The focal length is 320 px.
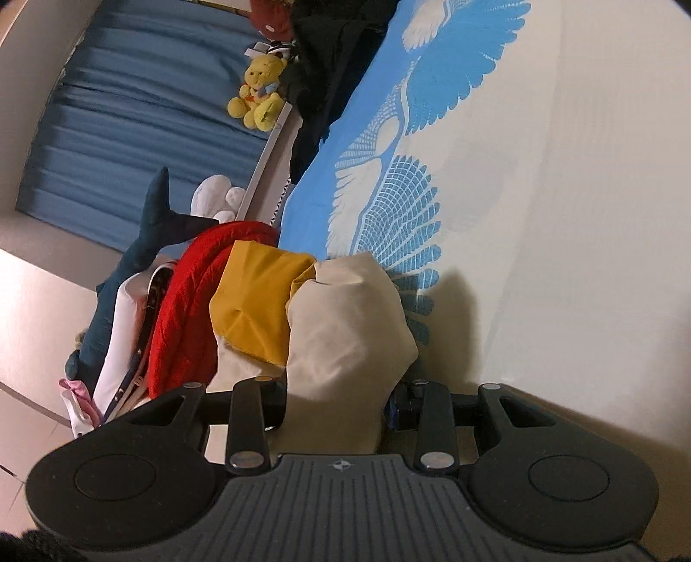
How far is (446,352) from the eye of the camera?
0.14m

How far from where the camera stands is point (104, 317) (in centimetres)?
85.4

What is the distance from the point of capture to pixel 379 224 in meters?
0.25

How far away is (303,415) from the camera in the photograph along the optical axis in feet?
0.32

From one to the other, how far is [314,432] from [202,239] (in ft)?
2.60

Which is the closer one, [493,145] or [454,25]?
[493,145]

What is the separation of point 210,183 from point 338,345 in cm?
134.0

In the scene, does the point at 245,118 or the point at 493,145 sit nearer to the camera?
the point at 493,145

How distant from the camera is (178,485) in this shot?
0.146 ft

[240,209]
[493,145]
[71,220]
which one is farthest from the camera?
[71,220]

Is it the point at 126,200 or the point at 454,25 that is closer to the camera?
the point at 454,25

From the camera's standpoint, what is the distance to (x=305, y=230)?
0.53 meters

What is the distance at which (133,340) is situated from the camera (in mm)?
786

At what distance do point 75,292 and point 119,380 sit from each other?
2.160 feet

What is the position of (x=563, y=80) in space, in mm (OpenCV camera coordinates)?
(97, -93, 96)

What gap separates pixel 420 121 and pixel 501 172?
0.452 ft

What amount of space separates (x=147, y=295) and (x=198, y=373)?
273mm

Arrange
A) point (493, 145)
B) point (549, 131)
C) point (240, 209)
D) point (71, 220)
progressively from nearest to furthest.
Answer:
1. point (549, 131)
2. point (493, 145)
3. point (240, 209)
4. point (71, 220)

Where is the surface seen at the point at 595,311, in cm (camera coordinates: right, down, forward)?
(7.6, 0.7, 7.6)

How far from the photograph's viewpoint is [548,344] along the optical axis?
3.57 inches

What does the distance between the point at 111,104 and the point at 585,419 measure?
2.41 metres

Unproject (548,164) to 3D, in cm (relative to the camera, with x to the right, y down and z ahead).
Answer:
(8.1, -5.0, 10.4)

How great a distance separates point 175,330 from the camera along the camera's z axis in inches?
26.90
